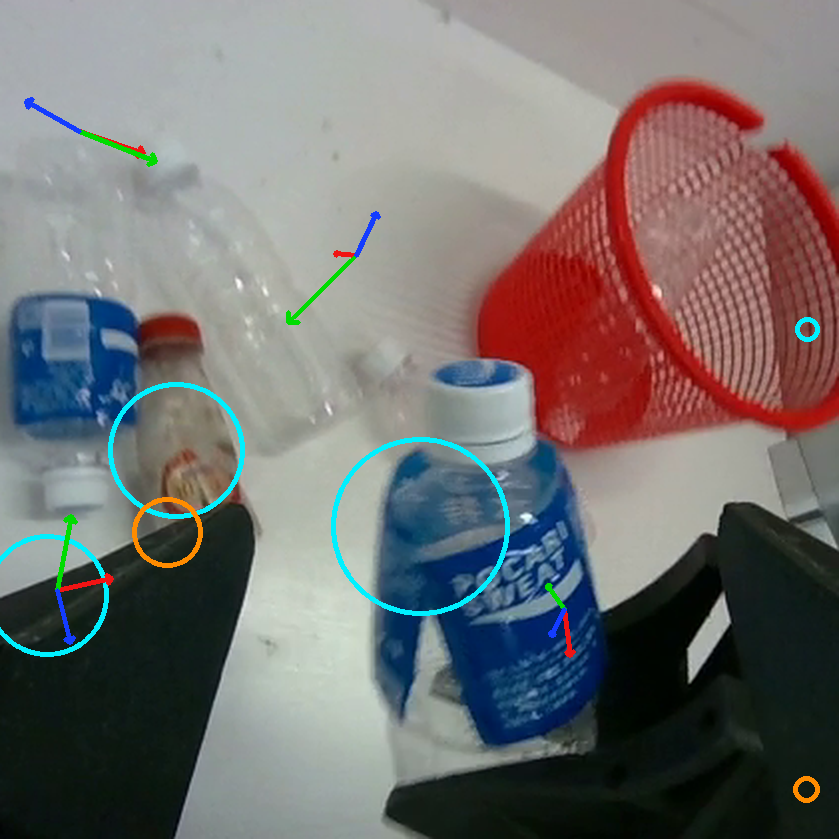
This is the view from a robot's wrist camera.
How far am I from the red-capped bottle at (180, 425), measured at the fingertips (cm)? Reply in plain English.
Approximately 35.2 centimetres.
